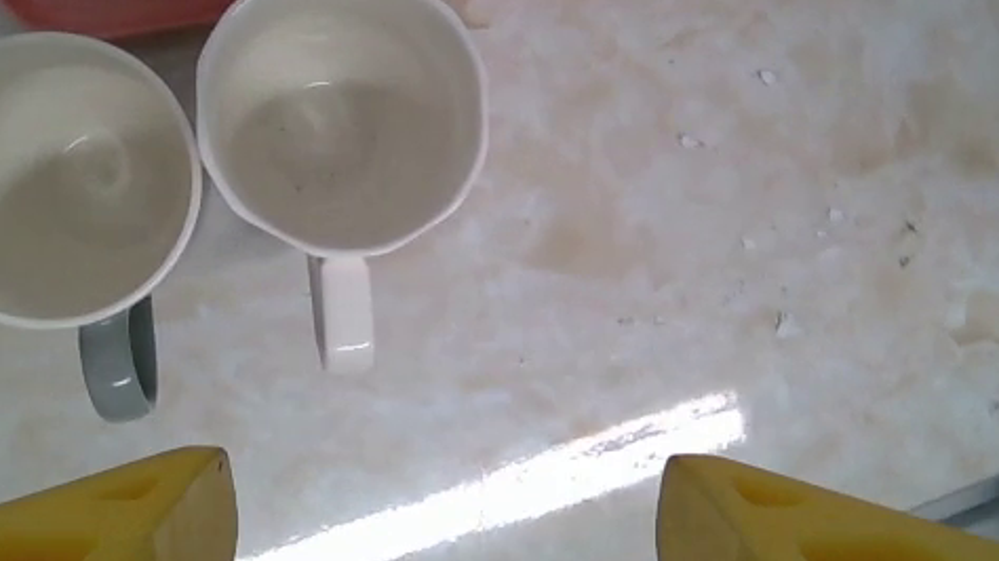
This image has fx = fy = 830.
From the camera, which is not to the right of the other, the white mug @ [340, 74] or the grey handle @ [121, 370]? the grey handle
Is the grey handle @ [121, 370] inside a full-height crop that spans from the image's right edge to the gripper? no
